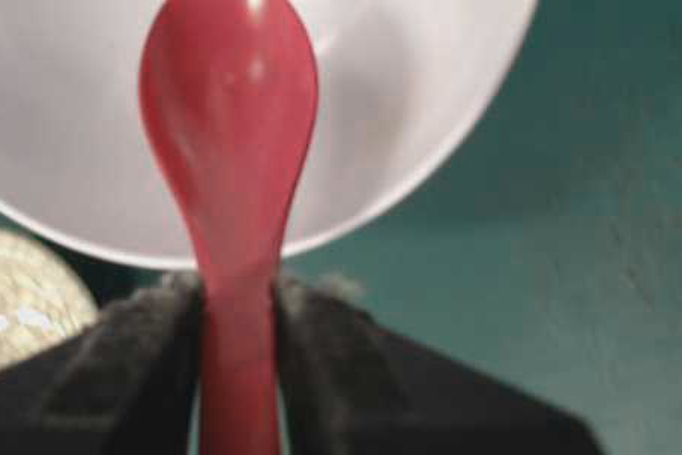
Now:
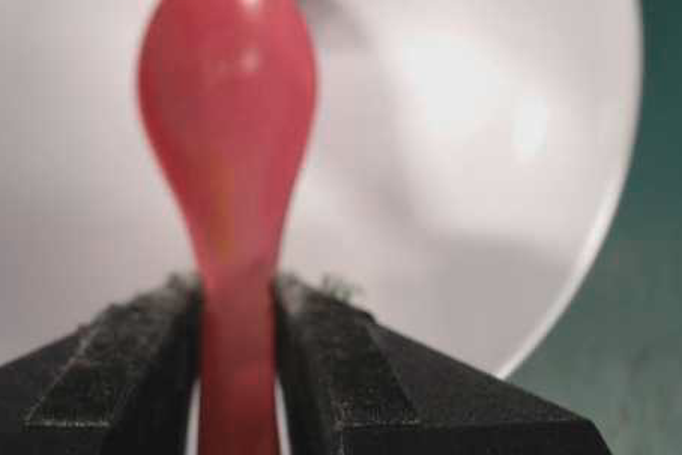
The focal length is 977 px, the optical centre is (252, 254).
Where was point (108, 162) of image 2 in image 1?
[108, 0]
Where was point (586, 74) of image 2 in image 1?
out of view
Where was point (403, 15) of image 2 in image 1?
out of view
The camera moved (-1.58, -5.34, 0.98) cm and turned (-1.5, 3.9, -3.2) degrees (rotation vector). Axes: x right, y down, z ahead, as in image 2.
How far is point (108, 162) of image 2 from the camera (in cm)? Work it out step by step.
Match in image 1: (108, 0)
Lens distortion: small
With the camera's turn undone = (108, 0) rotated by (1.5, -3.9, 3.2) degrees = (53, -40)
Shift in y = -40 - 162 = -202 px
Pixels from centre = -40 - 254 = -294 px
Depth = (focal length × move down - pixels from centre × move ahead) / shift = (977 × (-5.34) - (-294) × 0.98) / (-202) = (-5217.18 - (-288.12)) / (-202) = -4929.06 / (-202) = 24.4 cm
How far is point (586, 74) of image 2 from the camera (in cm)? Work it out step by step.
Match in image 1: out of view, so can't triangulate
Estimated depth ≈ 17.4 cm
